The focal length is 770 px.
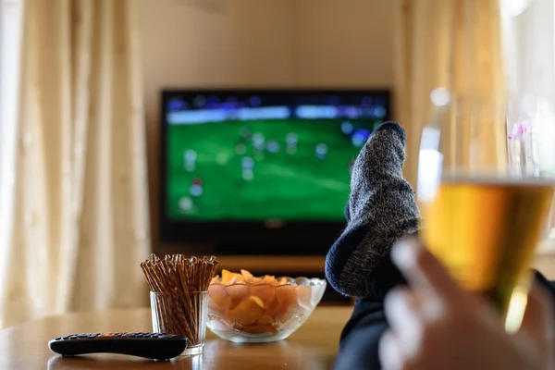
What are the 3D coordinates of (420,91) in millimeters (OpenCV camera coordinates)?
(606, -398, 3266)

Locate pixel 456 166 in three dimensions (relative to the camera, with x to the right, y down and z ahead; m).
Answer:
(0.10, -0.01, 0.44)

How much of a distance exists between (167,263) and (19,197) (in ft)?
6.78

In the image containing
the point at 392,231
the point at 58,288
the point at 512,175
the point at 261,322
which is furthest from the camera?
the point at 58,288

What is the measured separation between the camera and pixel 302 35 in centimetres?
401

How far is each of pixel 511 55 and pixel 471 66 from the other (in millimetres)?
163

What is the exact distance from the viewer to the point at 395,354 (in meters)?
0.43

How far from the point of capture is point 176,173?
11.3 ft

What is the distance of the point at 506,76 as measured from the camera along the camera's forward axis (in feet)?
9.93

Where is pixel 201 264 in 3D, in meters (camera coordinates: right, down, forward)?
(-0.09, 0.09, 0.91)

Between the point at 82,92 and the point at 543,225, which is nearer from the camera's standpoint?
the point at 543,225

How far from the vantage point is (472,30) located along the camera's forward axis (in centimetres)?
311

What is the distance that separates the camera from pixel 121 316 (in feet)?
4.21

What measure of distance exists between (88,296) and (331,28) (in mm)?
1815

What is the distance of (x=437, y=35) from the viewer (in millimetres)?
3215

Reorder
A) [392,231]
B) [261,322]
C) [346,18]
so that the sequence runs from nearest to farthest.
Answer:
[392,231] → [261,322] → [346,18]

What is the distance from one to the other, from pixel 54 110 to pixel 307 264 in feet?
4.03

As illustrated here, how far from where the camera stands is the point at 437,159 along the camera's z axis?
1.47 ft

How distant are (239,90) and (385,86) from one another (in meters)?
0.74

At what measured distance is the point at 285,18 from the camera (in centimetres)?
401

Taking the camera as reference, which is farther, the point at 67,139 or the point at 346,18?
the point at 346,18

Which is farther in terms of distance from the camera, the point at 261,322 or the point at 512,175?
the point at 261,322

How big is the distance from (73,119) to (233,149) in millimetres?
714
